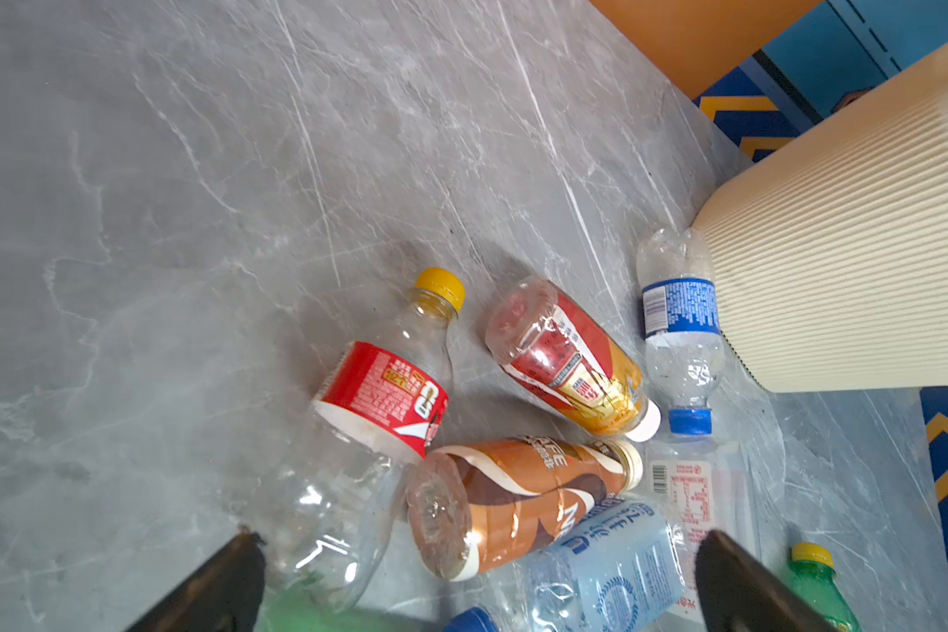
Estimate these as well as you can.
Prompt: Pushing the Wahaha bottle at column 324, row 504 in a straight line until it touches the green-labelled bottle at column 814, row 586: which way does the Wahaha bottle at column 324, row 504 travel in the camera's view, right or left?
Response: right

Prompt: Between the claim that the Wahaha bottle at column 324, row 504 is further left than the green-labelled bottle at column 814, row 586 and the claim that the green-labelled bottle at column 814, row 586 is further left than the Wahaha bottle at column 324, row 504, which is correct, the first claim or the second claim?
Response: the first claim

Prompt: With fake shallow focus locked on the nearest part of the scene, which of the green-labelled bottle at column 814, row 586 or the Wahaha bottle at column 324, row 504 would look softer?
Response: the green-labelled bottle

